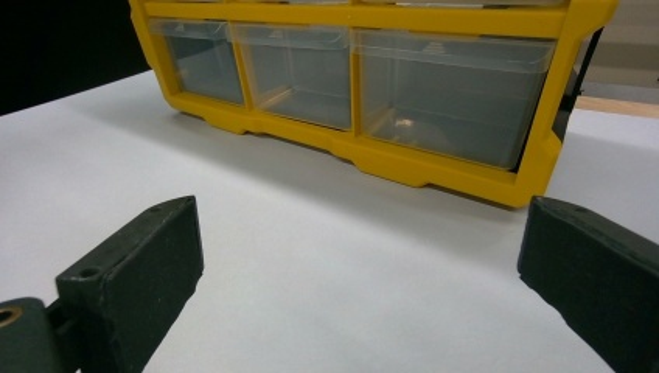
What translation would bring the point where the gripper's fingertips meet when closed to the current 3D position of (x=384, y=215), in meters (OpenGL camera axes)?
(0.029, -0.013, -0.116)

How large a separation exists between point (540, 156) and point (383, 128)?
0.347 feet

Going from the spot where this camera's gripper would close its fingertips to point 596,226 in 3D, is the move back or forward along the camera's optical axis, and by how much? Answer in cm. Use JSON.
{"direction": "back", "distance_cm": 4.0}

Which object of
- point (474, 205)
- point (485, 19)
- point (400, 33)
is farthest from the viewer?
point (474, 205)

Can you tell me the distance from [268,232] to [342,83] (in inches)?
4.89

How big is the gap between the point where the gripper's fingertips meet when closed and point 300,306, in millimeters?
87

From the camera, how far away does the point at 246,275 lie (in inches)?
7.64

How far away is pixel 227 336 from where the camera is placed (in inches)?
6.48

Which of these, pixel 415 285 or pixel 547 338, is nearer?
pixel 547 338

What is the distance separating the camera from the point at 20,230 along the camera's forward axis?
242 mm

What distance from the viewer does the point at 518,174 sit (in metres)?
0.201

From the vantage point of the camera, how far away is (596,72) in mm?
1138

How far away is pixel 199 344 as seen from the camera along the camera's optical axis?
16.2cm

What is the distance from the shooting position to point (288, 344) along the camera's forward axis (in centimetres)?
15.9

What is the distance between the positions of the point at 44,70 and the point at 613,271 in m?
1.440

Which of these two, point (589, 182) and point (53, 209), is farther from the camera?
point (53, 209)

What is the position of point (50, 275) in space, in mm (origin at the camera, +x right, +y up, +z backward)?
(-170, -55, -205)

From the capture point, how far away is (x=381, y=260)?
0.197 meters

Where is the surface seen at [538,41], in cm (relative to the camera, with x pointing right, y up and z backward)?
(10.4, 7.2, -16.7)

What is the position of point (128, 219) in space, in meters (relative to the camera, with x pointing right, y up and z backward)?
(-0.145, -0.024, -0.243)

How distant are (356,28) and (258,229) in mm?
147

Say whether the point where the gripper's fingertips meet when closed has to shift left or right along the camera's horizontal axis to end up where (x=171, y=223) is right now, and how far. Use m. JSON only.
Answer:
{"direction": "left", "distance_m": 0.046}

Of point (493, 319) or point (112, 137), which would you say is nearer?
point (493, 319)

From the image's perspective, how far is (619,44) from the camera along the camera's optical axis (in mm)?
1068

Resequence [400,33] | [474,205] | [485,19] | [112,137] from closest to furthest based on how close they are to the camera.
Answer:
[485,19] → [400,33] → [474,205] → [112,137]

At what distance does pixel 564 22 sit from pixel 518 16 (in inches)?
0.81

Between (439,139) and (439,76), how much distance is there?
0.043 metres
